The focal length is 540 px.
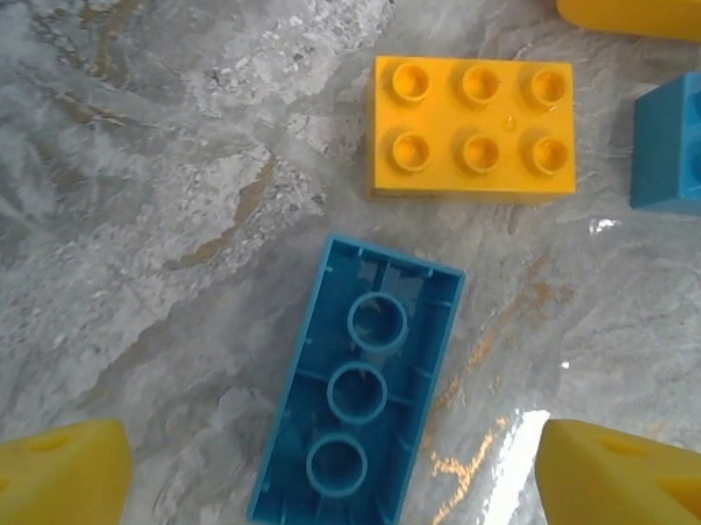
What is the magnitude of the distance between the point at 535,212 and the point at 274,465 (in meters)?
0.093

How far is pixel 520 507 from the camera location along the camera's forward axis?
0.464 ft

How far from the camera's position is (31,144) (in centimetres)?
13.3

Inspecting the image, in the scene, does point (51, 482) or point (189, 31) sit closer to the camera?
point (51, 482)

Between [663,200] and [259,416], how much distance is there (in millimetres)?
116

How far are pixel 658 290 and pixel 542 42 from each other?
75 mm

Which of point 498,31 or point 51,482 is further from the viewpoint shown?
point 498,31

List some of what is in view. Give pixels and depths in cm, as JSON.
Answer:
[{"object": "upside-down blue brick", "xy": [360, 399], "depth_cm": 12.0}]

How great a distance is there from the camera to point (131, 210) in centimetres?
13.5

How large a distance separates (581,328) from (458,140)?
0.204ft

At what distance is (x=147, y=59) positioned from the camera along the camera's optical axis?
0.137 metres

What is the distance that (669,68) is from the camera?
0.152 meters

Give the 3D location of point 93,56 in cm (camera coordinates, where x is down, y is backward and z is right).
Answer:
(-5.4, -13.6, -6.8)

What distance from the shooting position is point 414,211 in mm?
142

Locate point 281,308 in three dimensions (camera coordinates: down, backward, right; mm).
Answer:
(12, -138, -18)

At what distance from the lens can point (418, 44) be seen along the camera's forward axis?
5.70 inches

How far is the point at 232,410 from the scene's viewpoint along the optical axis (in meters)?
0.135

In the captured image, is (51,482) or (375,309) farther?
(375,309)
